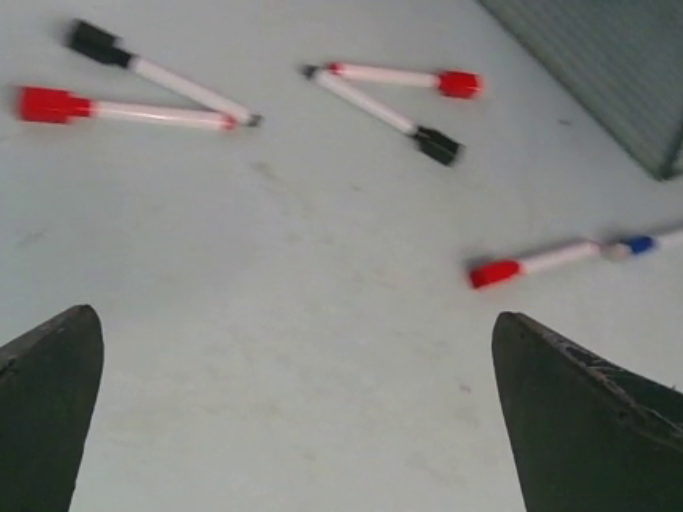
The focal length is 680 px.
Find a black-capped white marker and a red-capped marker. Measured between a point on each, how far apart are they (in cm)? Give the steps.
Black-capped white marker: pixel (89, 38), depth ≈ 33.5 cm
Red-capped marker: pixel (48, 105), depth ≈ 31.7 cm
Gap across the image ≈ 3.9 cm
Depth gap = 33.5 - 31.7 = 1.8 cm
Straight-line distance = √(gap across the image² + depth gap²) = √(3.9² + 1.8²) = 4.3 cm
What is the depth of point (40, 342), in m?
0.121
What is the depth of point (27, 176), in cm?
31.4
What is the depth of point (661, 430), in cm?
8.2
